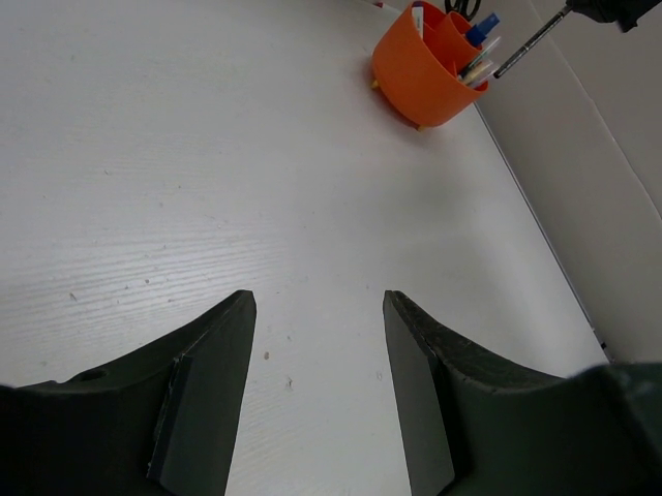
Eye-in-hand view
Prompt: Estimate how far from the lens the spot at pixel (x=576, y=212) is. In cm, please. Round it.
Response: around 70 centimeters

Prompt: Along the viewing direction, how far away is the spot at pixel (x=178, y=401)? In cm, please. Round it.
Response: around 8 centimeters

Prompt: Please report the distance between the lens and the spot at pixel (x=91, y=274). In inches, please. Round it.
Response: around 10 inches

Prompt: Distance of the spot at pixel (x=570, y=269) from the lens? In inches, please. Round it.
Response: around 28 inches

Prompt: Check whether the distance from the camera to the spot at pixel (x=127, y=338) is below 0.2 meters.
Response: no

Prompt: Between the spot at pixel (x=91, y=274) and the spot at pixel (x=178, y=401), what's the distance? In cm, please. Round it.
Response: around 21 centimeters

